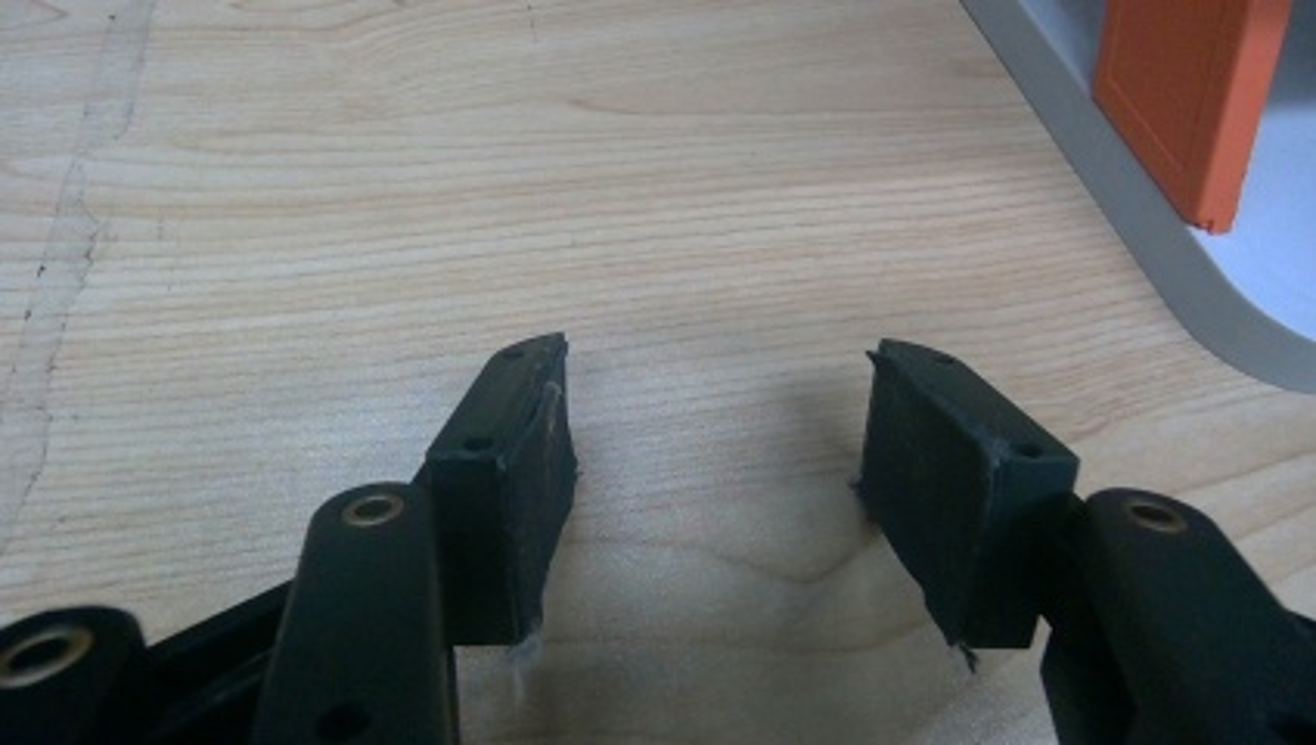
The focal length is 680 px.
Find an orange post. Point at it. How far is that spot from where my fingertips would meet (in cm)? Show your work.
Where the fingertips would meet: at (715, 417), depth ≈ 11.4 cm
Orange post: at (1190, 103), depth ≈ 11.6 cm
Ahead = object depth - fingertip depth = 11.6 - 11.4 = 0.2 cm
Right of the fingertips ≈ 8.3 cm
Down from the fingertips ≈ -5.4 cm
Straight-line distance = √(ahead² + right² + down²) = √(0.2² + 8.3² + (-5.4)²) = 9.9 cm
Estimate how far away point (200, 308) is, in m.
0.12
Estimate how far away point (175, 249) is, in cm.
12.9
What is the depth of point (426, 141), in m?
0.14
